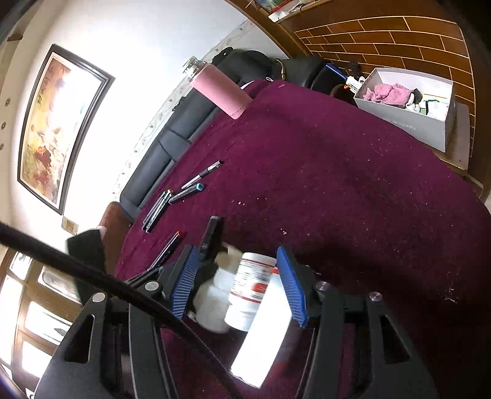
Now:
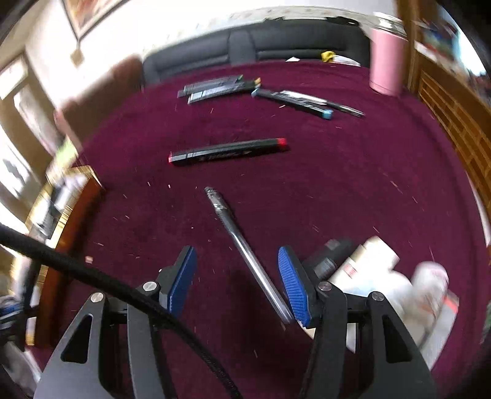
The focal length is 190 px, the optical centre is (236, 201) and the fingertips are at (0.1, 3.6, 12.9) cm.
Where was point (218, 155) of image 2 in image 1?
[160, 262]
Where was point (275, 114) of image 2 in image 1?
[180, 211]
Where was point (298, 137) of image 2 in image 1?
[190, 221]
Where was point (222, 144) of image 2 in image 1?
[159, 254]
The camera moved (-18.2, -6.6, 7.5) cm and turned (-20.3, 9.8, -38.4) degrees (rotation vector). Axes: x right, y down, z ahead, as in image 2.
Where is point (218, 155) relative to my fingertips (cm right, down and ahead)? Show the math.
In image 1: (160, 262)
Lens distortion: too large to triangulate
Depth by eye ≈ 22.8 cm
Right of the camera ≈ -2.1 cm
Down from the camera ≈ -5.7 cm
Offset = (right, down, depth) - fingertips = (-2.1, -5.7, 22.8) - (0.1, 3.6, 12.9) = (-2.2, -9.3, 9.9) cm
Is that point where the fingertips would close? no
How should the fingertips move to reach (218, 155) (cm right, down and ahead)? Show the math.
In image 1: (160, 262)
Lens distortion: too large to triangulate
Depth by eye ≈ 22.7 cm
Right of the camera = (x - centre x) × depth / focal length = (218 - 236) × 22.7 / 190 = -2.2 cm
Down from the camera = (y - centre y) × depth / focal length = (155 - 201) × 22.7 / 190 = -5.5 cm
Offset = (right, down, depth) - fingertips = (-2.2, -5.5, 22.7) - (0.1, 3.6, 12.9) = (-2.3, -9.1, 9.8) cm
Is that point where the fingertips would close? no
